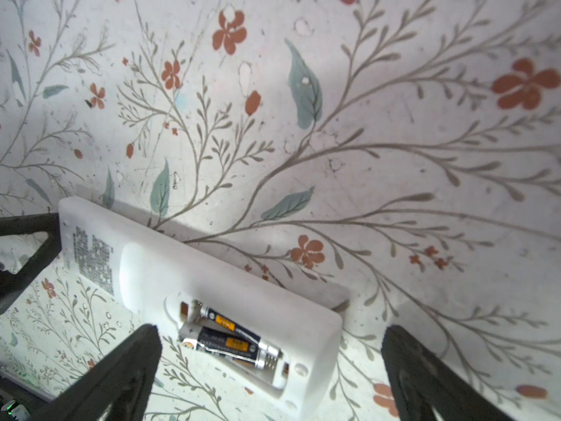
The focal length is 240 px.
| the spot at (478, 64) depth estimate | 7.4 centimeters. |
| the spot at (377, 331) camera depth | 10.6 centimeters. |
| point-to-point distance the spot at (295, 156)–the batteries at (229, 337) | 8.2 centimeters. |
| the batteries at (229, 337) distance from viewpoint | 10.8 centimeters. |
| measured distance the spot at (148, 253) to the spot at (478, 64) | 15.1 centimeters. |
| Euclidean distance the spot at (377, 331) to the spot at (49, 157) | 23.4 centimeters. |
